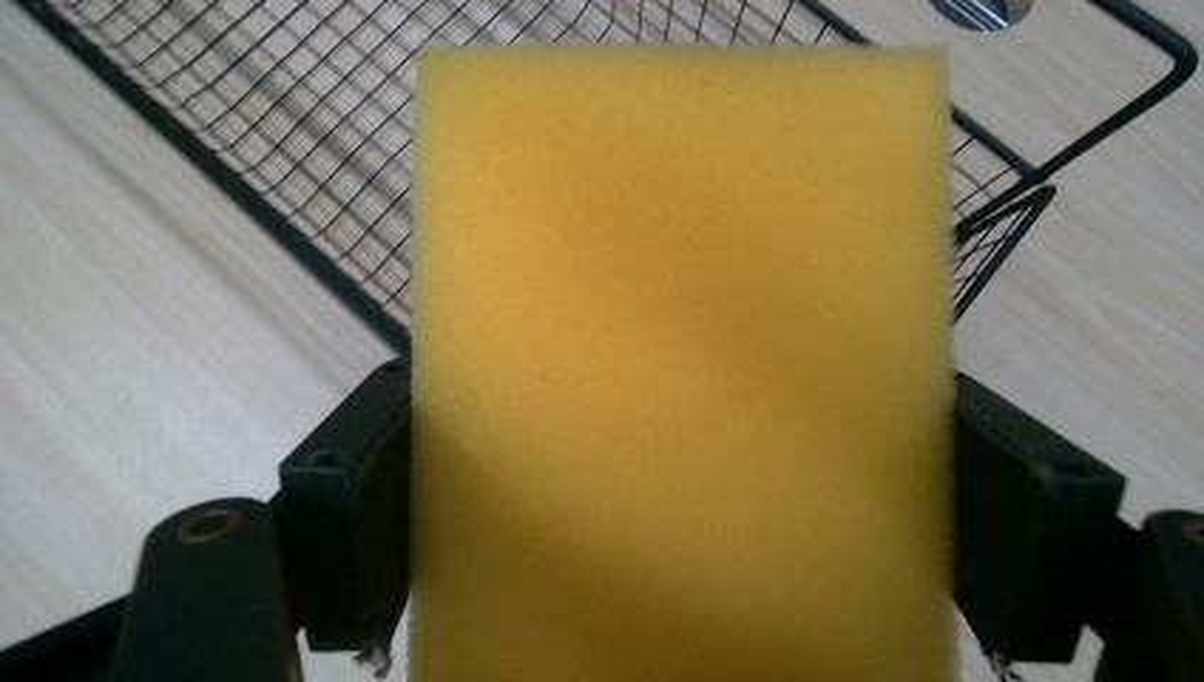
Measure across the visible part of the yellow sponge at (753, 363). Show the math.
Real size ~ 6.6 cm
Endpoints: (416, 363), (949, 363)
Size in the image = 949 - 416 = 533 px
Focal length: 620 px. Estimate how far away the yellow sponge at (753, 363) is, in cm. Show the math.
Depth = focal length * real size / size in the image = 620 * 6.6 / 533 = 7.7 cm
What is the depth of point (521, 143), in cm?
7.5
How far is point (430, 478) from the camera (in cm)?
7.6
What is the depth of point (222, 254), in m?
0.233
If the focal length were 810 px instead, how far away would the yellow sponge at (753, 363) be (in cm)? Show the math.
Depth = focal length * real size / size in the image = 810 * 6.6 / 533 = 10.0 cm
